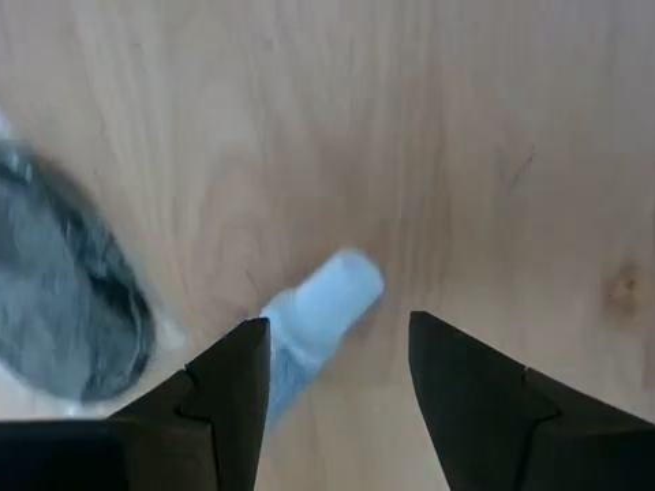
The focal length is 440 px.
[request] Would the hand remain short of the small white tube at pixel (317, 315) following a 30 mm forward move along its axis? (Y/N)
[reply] N
